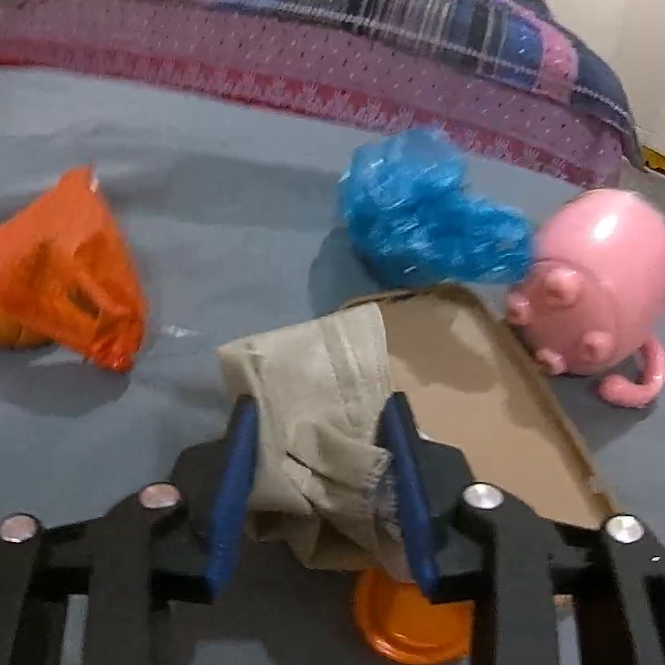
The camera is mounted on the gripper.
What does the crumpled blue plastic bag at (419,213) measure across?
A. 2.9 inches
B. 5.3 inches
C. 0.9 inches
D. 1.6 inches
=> A. 2.9 inches
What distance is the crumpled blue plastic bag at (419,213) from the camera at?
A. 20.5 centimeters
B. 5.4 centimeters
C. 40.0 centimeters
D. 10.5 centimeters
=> A. 20.5 centimeters
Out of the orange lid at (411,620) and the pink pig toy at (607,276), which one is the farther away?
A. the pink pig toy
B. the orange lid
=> A. the pink pig toy
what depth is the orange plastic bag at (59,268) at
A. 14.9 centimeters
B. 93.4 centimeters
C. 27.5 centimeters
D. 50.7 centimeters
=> A. 14.9 centimeters
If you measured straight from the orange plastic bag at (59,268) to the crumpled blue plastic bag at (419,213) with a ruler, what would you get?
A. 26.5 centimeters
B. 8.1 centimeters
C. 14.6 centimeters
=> C. 14.6 centimeters
